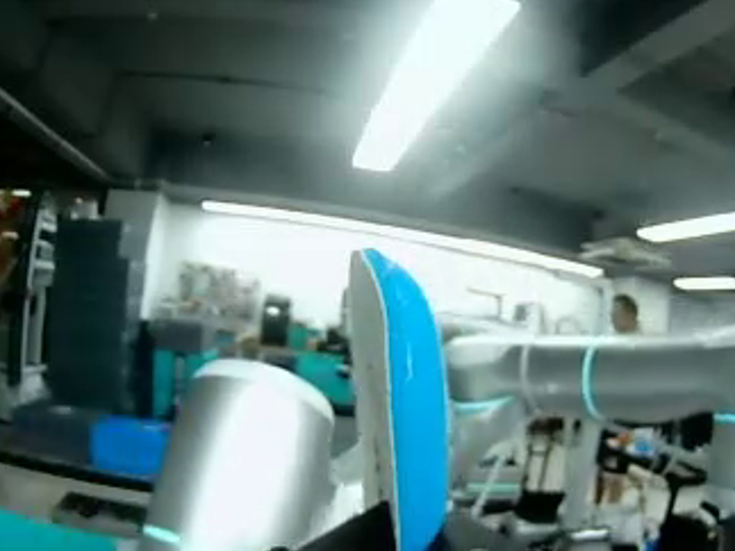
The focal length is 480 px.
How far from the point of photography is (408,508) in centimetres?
8.8

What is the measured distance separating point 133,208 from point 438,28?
4.246m

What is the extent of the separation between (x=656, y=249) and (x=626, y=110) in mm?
2813

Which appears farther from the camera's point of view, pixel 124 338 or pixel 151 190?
pixel 151 190

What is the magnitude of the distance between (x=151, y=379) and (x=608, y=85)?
2690mm

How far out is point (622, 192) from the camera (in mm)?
4101

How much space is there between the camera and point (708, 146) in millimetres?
2607

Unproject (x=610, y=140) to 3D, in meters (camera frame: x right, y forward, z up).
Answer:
(1.824, 3.255, 1.091)

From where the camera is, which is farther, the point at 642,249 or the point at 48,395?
the point at 642,249

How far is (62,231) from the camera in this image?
1.573m

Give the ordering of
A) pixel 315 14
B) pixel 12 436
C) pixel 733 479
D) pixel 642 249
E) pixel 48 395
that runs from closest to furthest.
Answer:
pixel 733 479 → pixel 12 436 → pixel 48 395 → pixel 315 14 → pixel 642 249

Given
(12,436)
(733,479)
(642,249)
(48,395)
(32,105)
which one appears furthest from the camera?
(642,249)

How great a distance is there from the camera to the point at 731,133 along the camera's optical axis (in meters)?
2.592

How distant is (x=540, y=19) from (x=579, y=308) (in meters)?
3.658

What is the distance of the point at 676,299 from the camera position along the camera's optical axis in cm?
502.2

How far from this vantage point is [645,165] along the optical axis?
3448mm

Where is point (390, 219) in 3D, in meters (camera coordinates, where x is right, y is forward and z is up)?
(0.233, 5.001, 0.583)

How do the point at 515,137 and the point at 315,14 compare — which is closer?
the point at 315,14

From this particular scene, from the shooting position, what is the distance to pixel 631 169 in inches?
142.31

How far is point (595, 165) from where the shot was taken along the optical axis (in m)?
3.723

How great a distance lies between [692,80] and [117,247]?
10.689 ft

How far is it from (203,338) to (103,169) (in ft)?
11.664

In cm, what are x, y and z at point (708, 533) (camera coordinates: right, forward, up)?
(140.3, 139.8, -103.1)
